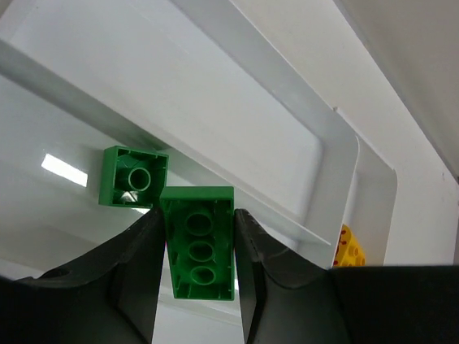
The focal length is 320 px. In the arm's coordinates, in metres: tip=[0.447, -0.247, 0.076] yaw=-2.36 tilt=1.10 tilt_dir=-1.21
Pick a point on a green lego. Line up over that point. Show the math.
Green lego: at (197, 211)
Going straight down, the gripper lands at: (204, 213)
Gap right in the image ≈ -0.010 m
Gap up in the image ≈ 0.001 m
Image right, in the arm's axes = (cos(yaw), sin(yaw)) = (cos(-2.36), sin(-2.36)) = (-0.710, -0.704)
Image up, in the arm's axes = (-sin(yaw), cos(yaw)) = (0.704, -0.710)
Move = gap right × image right + gap up × image up = -0.010 × (-0.710, -0.704) + 0.001 × (0.704, -0.710) = (0.008, 0.006) m
Goal = tip + move = (0.447, -0.247) + (0.008, 0.006) = (0.455, -0.241) m
Length of the move = √(0.008² + 0.006²) = 0.010 m
Lined up before moving (within 0.02 m)? 0.010 < 0.02, so yes
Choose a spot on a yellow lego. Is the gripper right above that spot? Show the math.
Yellow lego: at (349, 255)
Going straight down, the gripper lands at: (204, 213)
Gap right in the image ≈ 0.175 m
Gap up in the image ≈ -0.042 m
Image right, in the arm's axes = (cos(yaw), sin(yaw)) = (cos(-2.36), sin(-2.36)) = (-0.710, -0.704)
Image up, in the arm's axes = (-sin(yaw), cos(yaw)) = (0.704, -0.710)
Move = gap right × image right + gap up × image up = 0.175 × (-0.710, -0.704) + (-0.042) × (0.704, -0.710) = (-0.154, -0.093) m
Goal = tip + move = (0.447, -0.247) + (-0.154, -0.093) = (0.293, -0.340) m
Length of the move = √((-0.154)² + (-0.093)²) = 0.180 m
Lined up (within 0.02 m)? 0.180 ≥ 0.02, so no
